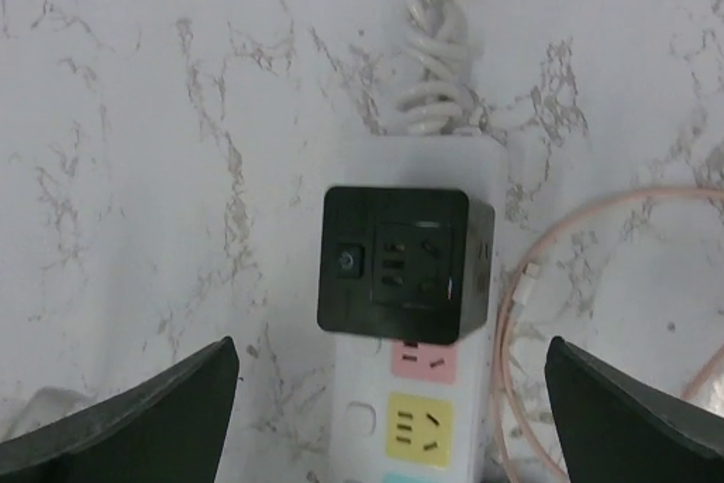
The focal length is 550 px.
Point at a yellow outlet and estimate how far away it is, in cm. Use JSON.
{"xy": [419, 423], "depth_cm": 27.2}
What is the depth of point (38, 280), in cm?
40.8
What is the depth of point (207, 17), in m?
0.345
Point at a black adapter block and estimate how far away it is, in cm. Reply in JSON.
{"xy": [406, 254], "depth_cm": 20.9}
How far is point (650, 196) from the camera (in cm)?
25.9
